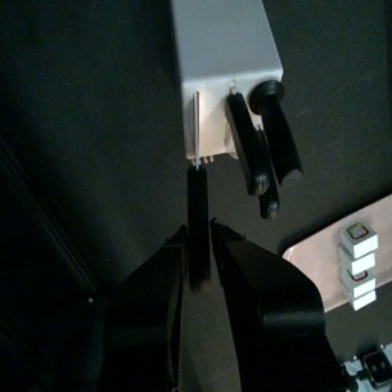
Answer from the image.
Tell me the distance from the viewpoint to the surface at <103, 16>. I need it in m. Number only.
0.244
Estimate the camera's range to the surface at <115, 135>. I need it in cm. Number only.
29.2
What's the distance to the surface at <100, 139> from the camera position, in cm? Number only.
29.3
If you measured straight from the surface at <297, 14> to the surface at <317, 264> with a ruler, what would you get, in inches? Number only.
11.1
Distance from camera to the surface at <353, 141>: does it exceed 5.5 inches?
Yes.
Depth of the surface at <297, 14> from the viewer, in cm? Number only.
25.4
